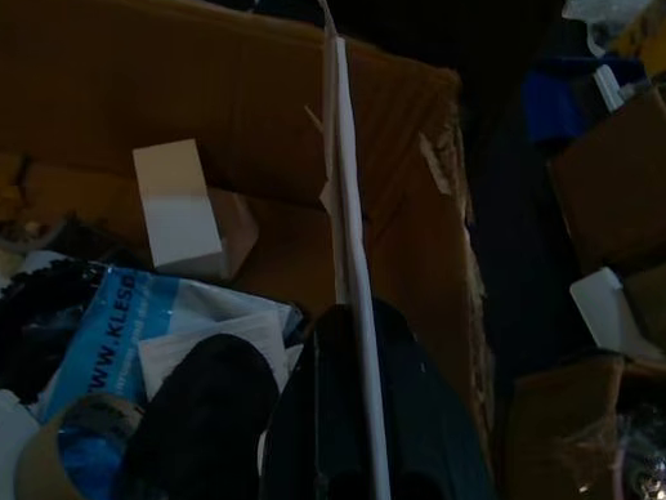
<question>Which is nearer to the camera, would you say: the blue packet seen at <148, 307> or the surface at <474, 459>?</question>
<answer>The surface at <474, 459> is in front.</answer>
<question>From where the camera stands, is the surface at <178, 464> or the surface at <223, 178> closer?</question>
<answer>The surface at <178, 464> sits closer.</answer>
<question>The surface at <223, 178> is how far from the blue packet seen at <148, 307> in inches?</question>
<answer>Somewhere around 4.9 inches.</answer>
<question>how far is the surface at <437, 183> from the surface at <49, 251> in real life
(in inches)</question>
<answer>Estimated: 9.7 inches.</answer>
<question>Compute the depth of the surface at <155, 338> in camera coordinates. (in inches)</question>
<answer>The camera is 11.9 inches from the surface at <155, 338>.</answer>
